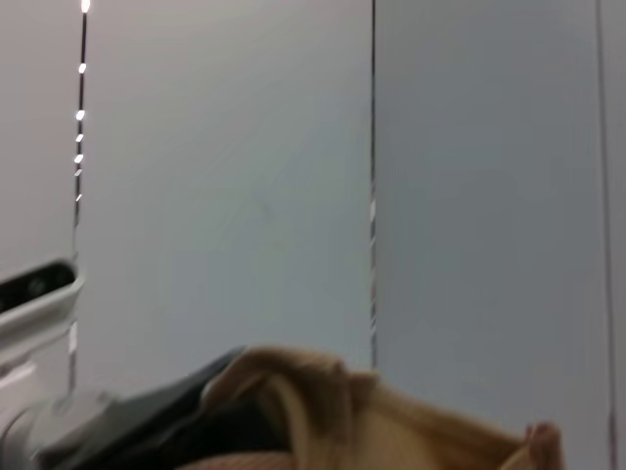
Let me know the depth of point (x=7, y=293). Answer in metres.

Roughly 0.268 m.

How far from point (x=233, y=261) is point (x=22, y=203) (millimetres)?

Just about 255 mm.

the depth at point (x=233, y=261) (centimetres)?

I'd estimate 77.4 cm.

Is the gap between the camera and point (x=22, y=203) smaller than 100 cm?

Yes

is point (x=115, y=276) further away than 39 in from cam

No

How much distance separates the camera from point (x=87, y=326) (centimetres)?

Looks like 70.4 cm.

